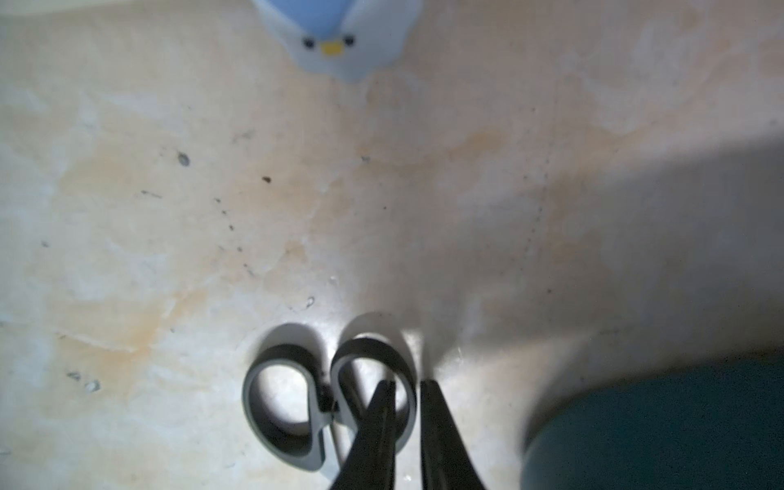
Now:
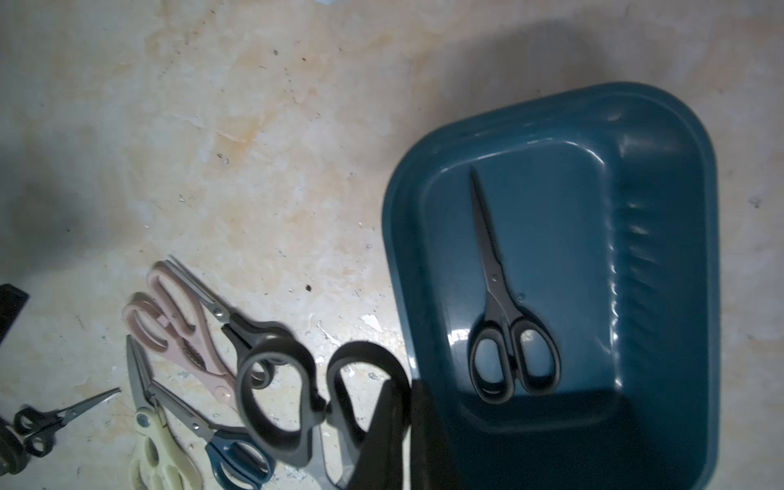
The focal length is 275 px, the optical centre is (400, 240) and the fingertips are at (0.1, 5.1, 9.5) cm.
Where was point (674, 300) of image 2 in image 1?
out of view
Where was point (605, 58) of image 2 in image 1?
out of view
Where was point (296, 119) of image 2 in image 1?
[257, 305]
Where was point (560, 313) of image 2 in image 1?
out of view
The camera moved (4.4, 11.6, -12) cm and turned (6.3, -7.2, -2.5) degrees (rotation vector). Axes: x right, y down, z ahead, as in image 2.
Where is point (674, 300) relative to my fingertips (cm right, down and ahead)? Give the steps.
Same point in image 1: out of view, so can't triangulate
Estimated depth ≈ 16.1 cm
Right of the camera ≈ 16.1 cm
Down from the camera ≈ 3.3 cm
Offset = (right, down, depth) - fingertips = (16.1, 3.3, 16.1) - (0.1, 5.1, 9.5) = (16.0, -1.8, 6.6) cm
Is that point where the fingertips would close? no
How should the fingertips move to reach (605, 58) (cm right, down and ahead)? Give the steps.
Same point in image 1: out of view, so can't triangulate
Estimated depth ≈ 17.9 cm
Right of the camera ≈ 13.4 cm
Down from the camera ≈ -11.1 cm
Offset = (right, down, depth) - fingertips = (13.4, -11.1, 17.9) - (0.1, 5.1, 9.5) = (13.3, -16.2, 8.4) cm
Is that point where the fingertips would close? no
